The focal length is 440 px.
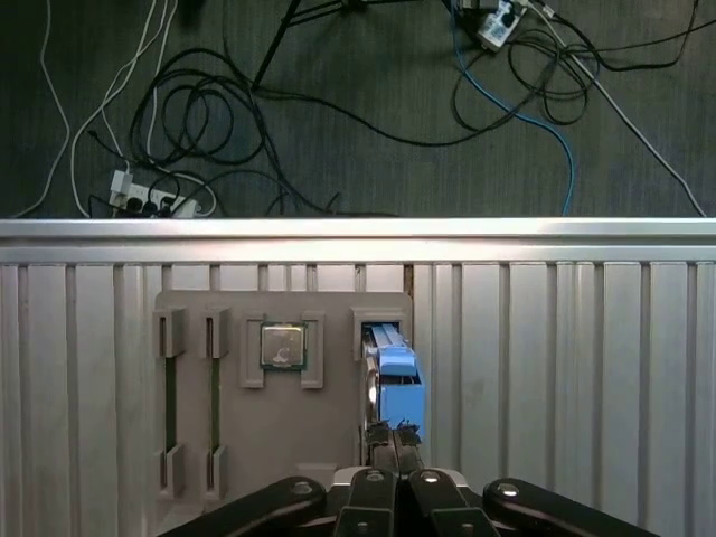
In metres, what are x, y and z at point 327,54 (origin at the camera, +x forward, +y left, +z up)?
(1.182, 0.082, 0.590)

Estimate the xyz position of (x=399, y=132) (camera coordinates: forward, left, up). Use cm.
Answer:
(118.9, -11.4, 38.0)

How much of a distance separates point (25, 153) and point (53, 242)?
1.11 m

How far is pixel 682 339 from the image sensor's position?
0.37 metres

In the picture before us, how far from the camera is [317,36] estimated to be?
3.874 ft

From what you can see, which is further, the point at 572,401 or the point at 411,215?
the point at 411,215

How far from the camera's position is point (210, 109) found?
1.19 metres

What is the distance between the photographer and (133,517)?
1.194 feet

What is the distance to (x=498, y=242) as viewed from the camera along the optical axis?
0.36 metres

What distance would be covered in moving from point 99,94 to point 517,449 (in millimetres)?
1339

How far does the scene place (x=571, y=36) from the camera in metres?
1.18

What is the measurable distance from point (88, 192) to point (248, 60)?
564 millimetres

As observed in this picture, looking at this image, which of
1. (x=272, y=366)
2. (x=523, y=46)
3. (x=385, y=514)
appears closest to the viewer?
(x=385, y=514)

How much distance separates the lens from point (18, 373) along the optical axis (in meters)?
0.36

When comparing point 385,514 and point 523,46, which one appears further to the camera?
point 523,46

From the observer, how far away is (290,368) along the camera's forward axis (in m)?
0.35

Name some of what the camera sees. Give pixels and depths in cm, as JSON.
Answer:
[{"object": "grey holder", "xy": [236, 425], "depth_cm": 35.8}, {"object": "disk", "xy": [392, 370], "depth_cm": 20.2}, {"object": "small square chip", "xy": [282, 346], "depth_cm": 34.4}, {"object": "ribbed bench", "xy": [559, 370], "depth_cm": 36.6}]

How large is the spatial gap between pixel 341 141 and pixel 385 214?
228 mm
